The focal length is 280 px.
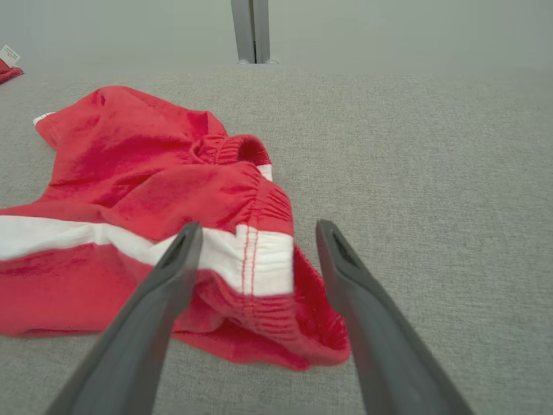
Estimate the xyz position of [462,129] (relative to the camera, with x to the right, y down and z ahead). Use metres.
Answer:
(0.169, -0.071, 0.272)

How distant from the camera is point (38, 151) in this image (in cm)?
26.3

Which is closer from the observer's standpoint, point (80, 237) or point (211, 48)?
point (80, 237)

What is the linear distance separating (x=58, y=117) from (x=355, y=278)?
308mm

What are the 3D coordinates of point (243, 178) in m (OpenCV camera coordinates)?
(-0.015, -0.013, 0.127)

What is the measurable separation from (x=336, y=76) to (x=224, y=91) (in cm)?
13.2

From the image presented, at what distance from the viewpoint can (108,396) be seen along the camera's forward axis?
1.99 inches

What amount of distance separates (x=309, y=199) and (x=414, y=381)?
0.167 meters

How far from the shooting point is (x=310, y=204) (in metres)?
0.218

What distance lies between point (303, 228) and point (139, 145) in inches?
5.57

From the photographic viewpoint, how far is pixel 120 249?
5.64 inches

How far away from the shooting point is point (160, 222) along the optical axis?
0.143 m

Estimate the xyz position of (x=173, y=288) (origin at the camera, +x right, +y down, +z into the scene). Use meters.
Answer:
(-0.029, 0.023, 0.078)

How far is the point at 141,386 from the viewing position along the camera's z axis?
0.058 meters

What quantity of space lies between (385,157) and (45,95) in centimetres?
42.1

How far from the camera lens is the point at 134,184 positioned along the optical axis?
0.645ft

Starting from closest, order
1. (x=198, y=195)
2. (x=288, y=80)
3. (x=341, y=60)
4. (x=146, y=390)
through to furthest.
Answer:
(x=146, y=390) → (x=198, y=195) → (x=288, y=80) → (x=341, y=60)

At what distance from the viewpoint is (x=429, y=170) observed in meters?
0.240

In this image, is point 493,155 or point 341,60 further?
point 341,60

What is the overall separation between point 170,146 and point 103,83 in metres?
0.231

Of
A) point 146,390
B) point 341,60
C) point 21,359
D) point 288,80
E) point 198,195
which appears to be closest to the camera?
point 146,390

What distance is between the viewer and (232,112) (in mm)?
292

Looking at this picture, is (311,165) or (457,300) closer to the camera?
(457,300)
